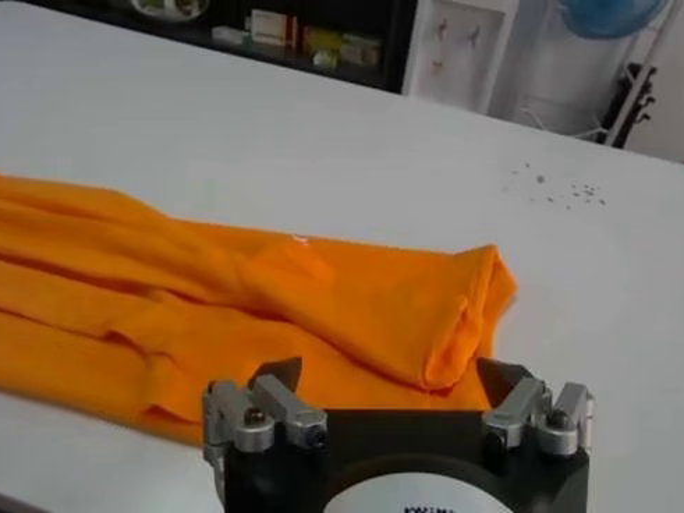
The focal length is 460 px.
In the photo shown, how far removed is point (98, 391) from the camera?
0.26 meters

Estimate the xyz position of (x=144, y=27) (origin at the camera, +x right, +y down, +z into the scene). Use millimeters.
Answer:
(-741, -861, 1779)

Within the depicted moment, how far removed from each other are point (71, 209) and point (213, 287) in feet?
0.44

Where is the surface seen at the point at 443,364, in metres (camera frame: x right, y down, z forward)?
(0.065, 0.068, 0.287)

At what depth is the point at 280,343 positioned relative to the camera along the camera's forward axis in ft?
0.96

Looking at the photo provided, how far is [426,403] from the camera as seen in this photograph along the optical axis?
0.27 metres

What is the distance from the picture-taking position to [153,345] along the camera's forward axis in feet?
0.93

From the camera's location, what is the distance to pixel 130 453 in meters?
0.24

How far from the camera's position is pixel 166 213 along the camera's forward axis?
15.30 inches

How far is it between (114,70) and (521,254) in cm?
54.7

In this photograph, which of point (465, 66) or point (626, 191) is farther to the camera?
point (465, 66)

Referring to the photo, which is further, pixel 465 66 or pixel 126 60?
pixel 465 66

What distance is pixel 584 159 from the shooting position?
561 mm

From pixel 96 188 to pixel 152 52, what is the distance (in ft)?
1.29

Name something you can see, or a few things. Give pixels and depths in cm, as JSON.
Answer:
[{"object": "shirt", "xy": [198, 280], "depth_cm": 32.1}]

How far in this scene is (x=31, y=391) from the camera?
25.6 cm

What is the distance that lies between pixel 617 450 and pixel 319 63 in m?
1.65

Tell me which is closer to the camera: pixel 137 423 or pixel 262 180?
pixel 137 423
